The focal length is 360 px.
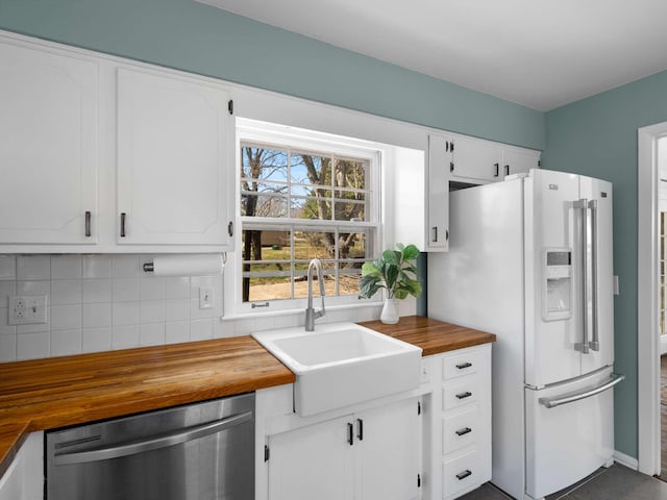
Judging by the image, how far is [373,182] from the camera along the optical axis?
8.69 ft

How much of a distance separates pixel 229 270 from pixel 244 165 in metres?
0.64

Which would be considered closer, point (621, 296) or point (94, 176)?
point (94, 176)

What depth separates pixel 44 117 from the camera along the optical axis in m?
1.37

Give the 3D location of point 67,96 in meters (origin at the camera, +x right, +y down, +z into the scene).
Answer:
(-1.04, -0.60, 1.41)

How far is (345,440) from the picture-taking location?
5.40 feet

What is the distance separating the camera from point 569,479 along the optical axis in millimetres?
2162

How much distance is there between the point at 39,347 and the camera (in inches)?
63.1

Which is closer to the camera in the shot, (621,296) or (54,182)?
(54,182)

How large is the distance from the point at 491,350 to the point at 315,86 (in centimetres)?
184

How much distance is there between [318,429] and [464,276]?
140cm

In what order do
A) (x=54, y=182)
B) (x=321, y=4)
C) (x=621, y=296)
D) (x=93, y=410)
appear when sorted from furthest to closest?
(x=621, y=296) → (x=321, y=4) → (x=54, y=182) → (x=93, y=410)

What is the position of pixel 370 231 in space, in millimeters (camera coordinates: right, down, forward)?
(272, -134, 2670)

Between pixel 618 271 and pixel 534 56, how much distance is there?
155 centimetres

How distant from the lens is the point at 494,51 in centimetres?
212

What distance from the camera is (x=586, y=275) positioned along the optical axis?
7.03 ft

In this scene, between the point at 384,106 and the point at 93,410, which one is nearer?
the point at 93,410

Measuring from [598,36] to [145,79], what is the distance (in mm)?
2314

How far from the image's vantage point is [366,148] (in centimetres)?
255

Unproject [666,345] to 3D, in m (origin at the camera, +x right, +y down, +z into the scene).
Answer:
(4.38, 1.25, 4.77)

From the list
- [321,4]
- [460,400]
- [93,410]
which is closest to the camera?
[93,410]

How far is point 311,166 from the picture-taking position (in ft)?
7.89

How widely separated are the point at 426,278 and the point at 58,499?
90.6 inches
